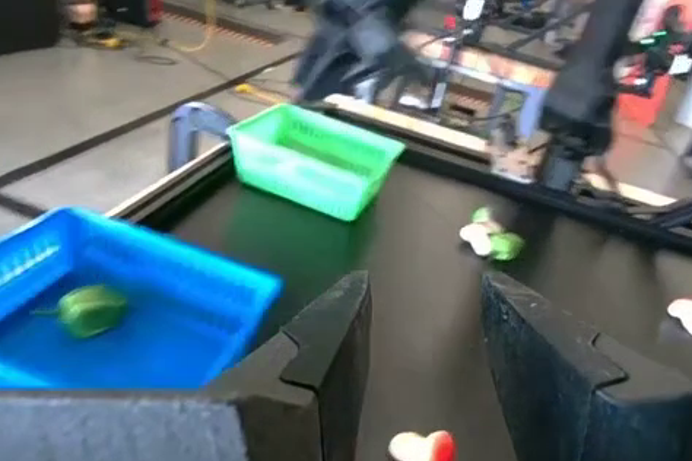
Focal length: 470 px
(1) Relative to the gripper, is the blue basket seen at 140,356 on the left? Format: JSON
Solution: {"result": true}
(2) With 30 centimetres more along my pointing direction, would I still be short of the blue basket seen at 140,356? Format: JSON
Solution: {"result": false}
